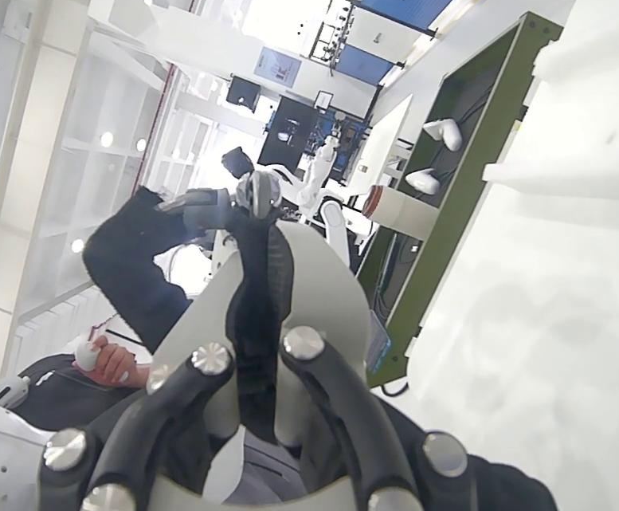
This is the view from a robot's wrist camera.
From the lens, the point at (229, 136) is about 646 cm away.
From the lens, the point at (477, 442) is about 39 cm away.
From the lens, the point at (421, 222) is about 81 cm away.
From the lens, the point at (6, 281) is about 395 cm away.
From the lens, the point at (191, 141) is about 642 cm away.
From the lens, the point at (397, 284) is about 89 cm away.
